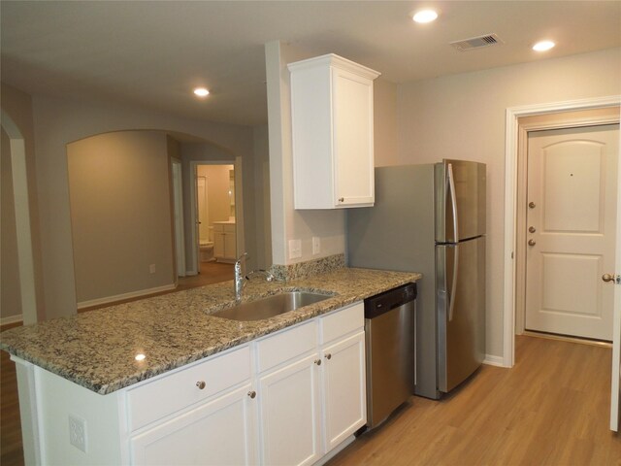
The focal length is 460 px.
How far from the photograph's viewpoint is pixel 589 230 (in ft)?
13.6

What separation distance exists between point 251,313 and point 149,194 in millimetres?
4691

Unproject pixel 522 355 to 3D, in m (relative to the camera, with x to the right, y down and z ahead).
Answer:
(1.81, 1.05, 3.95)

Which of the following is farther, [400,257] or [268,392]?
[400,257]

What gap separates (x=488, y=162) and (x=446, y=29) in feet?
4.34

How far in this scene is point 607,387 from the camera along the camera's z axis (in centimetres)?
328

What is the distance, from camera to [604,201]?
159 inches

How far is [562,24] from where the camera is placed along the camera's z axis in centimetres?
270

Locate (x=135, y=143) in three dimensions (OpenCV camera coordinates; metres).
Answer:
(-2.46, -1.26, 6.47)

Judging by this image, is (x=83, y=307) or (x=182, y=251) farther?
(x=182, y=251)

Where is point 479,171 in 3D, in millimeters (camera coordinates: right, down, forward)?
(1265, -460, 3449)

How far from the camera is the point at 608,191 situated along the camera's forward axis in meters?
4.00

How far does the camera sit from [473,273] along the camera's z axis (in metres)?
3.41

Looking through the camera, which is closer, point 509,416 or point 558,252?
point 509,416

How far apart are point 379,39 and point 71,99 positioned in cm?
333

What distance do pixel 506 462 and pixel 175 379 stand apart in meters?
1.85

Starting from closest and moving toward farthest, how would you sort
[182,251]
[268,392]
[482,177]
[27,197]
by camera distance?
[268,392] < [482,177] < [27,197] < [182,251]

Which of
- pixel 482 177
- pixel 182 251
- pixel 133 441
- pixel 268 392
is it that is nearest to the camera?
pixel 133 441

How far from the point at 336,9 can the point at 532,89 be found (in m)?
1.91

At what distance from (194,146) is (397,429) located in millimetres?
6814

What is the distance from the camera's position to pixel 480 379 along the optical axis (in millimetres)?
3504

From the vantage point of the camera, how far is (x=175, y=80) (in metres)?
3.85

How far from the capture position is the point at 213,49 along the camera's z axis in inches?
118
